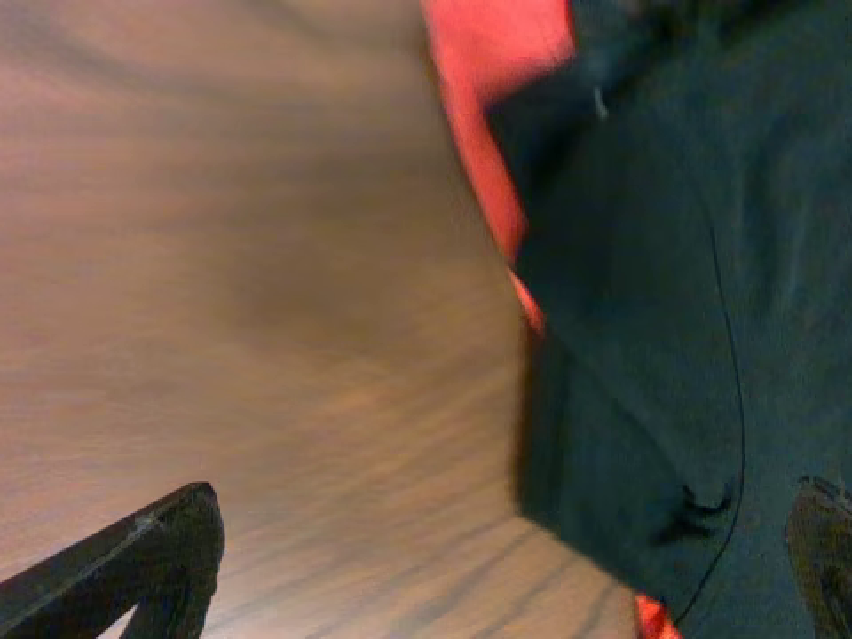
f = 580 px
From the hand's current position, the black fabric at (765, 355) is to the right.
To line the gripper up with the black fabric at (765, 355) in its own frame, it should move 9.9 cm right and 3.1 cm down.
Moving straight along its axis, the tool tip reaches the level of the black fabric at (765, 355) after 11.8 cm.
